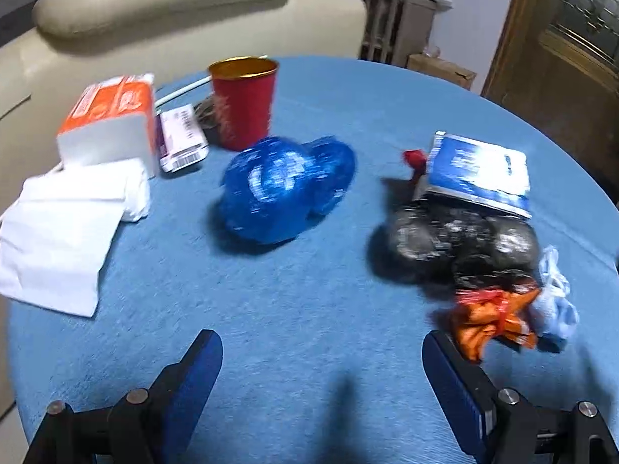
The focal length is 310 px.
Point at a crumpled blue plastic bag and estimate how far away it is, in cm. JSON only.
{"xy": [286, 195], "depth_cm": 17.7}
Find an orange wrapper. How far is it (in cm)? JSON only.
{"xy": [491, 315], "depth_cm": 16.1}
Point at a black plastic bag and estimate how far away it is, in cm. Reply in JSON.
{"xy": [456, 240], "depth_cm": 18.3}
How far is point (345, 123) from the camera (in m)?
0.352
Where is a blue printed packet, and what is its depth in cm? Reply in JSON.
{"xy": [476, 173], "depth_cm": 20.1}
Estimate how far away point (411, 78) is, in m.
0.546
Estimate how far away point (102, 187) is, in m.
0.187
